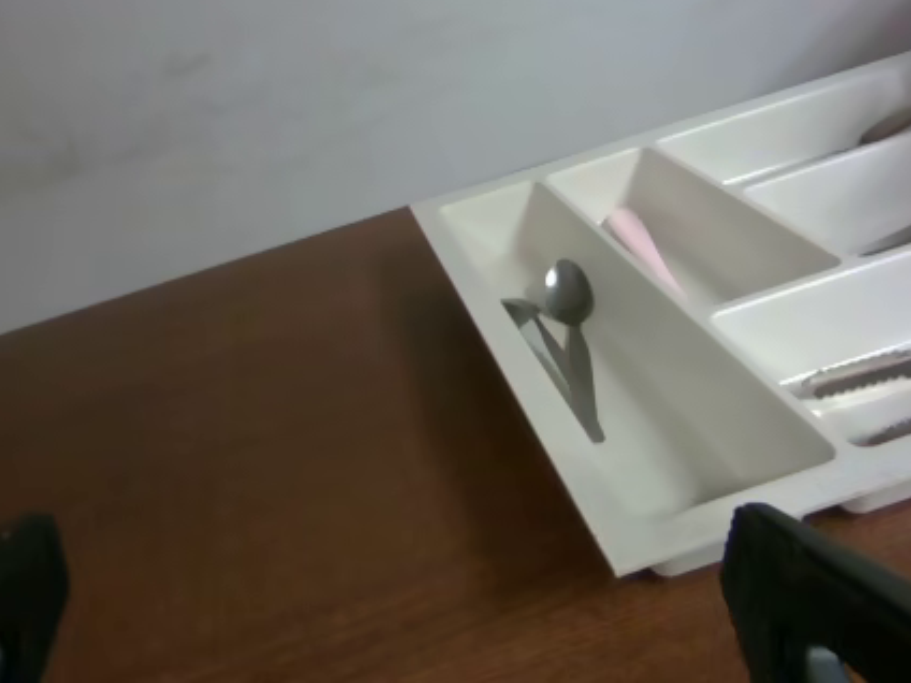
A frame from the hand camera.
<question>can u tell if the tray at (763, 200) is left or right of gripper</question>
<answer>right</answer>
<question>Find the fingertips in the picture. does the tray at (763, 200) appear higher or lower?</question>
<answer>higher</answer>
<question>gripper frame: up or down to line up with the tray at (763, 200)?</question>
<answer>down</answer>
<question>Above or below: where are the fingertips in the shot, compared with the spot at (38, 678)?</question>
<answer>above</answer>
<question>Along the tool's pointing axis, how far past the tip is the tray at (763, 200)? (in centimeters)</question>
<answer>32.8 cm</answer>
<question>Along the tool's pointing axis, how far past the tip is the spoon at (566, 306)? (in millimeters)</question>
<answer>307 mm</answer>
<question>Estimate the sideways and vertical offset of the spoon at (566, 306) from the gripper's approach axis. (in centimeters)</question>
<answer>right 10.0 cm and down 11.8 cm</answer>
